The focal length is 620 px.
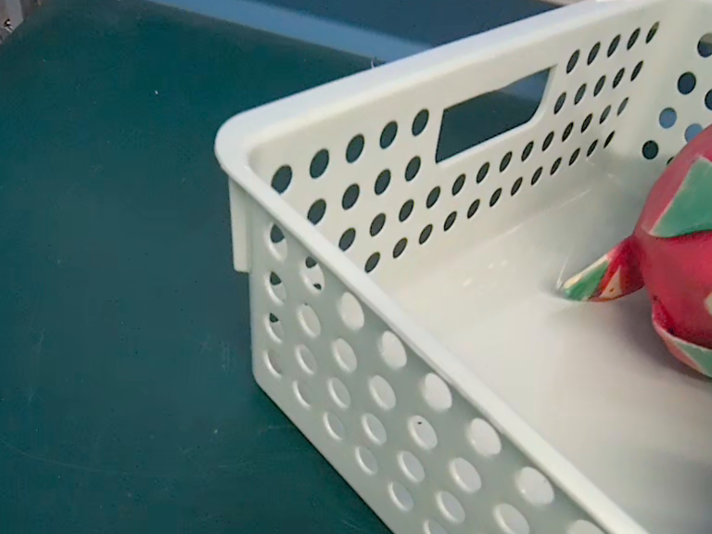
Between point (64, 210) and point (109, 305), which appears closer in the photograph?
point (109, 305)

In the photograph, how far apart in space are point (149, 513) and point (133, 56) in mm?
251

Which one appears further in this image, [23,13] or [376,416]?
[23,13]

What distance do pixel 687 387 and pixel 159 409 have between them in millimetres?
195

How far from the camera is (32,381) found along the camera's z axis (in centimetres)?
20.2

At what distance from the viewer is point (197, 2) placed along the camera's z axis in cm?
38.7

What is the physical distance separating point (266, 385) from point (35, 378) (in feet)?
0.26

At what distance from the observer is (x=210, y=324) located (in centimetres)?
23.0

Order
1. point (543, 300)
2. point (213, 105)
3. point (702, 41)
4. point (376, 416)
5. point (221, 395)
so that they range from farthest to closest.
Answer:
point (213, 105), point (702, 41), point (543, 300), point (221, 395), point (376, 416)

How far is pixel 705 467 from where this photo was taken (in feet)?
0.69

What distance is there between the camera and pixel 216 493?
182mm

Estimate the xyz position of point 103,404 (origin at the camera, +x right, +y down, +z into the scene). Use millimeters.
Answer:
(-84, 43, 200)

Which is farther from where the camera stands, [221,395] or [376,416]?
[221,395]

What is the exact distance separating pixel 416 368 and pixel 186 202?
0.565 feet

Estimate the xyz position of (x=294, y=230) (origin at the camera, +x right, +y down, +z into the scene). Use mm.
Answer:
(-14, -6, 145)

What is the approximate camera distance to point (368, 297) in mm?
132

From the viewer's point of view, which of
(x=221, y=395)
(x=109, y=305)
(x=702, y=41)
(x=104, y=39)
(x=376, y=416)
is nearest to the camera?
(x=376, y=416)

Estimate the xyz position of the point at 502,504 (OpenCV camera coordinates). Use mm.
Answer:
(32, 49, 128)

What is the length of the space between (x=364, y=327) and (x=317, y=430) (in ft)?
0.18

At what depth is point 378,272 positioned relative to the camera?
235 millimetres

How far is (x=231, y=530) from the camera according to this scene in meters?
0.17

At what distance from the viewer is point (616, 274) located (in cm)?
24.9

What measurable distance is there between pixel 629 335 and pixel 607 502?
6.26 inches
